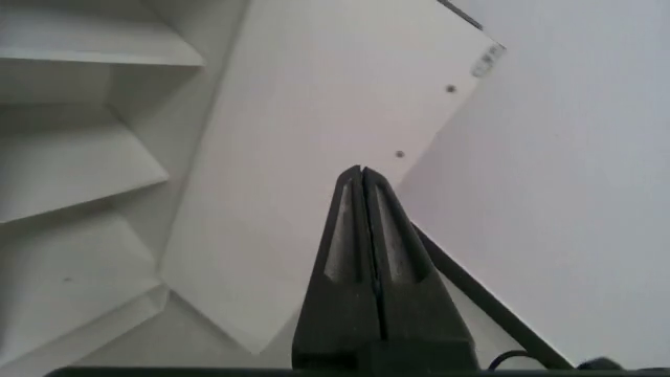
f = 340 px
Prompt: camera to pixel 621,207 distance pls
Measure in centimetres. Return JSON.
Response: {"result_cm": 53.9}

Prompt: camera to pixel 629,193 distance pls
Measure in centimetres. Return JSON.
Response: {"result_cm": 53.3}

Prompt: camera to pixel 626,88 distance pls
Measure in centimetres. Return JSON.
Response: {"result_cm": 49.1}

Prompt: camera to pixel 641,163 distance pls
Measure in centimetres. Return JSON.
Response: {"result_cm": 52.1}

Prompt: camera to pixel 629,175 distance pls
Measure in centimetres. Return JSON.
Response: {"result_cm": 52.6}

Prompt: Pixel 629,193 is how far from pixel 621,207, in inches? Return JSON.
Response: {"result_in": 1.0}

